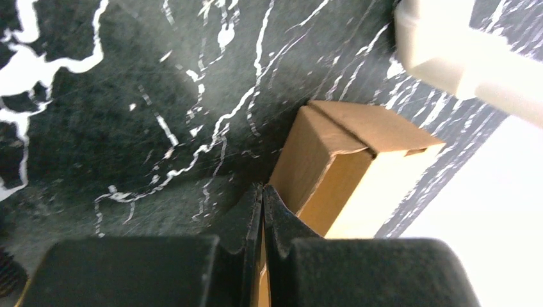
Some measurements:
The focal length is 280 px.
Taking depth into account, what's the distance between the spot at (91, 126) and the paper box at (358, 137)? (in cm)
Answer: 11.3
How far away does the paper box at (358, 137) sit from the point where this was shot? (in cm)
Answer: 13.5
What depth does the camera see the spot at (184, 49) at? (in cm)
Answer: 9.8
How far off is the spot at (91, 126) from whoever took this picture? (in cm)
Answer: 9.5
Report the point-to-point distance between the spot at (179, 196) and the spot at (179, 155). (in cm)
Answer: 2.6
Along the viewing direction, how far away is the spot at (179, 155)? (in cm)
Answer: 12.6
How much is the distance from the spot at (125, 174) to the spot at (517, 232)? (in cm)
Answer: 72.5
